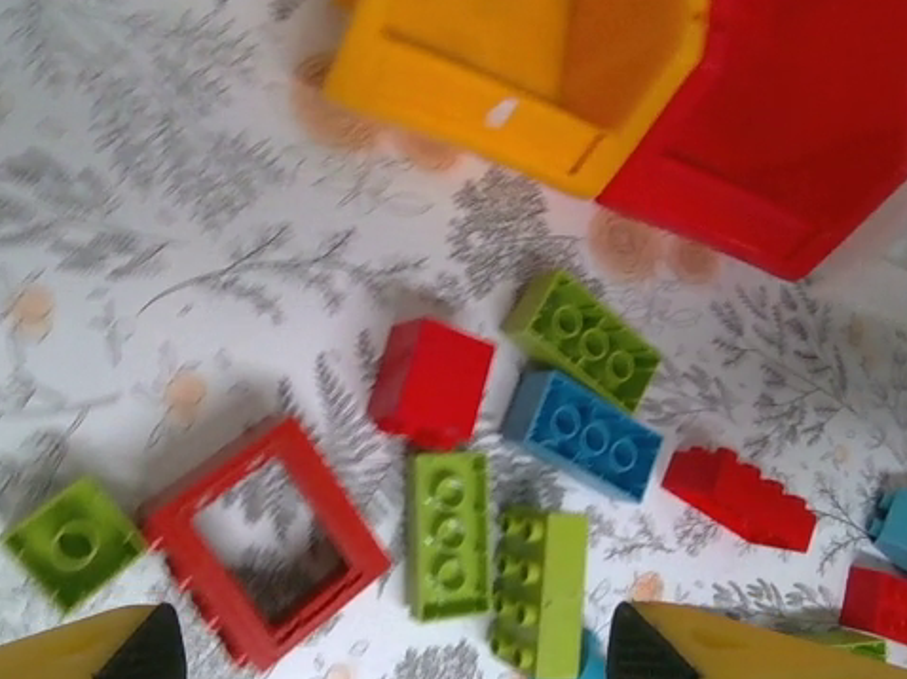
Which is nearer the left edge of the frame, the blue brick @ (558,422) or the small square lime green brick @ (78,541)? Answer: The small square lime green brick.
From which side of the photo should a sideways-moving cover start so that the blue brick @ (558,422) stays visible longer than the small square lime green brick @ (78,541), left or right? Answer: Left.
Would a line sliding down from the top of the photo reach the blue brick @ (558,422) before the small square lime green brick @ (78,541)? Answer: Yes.
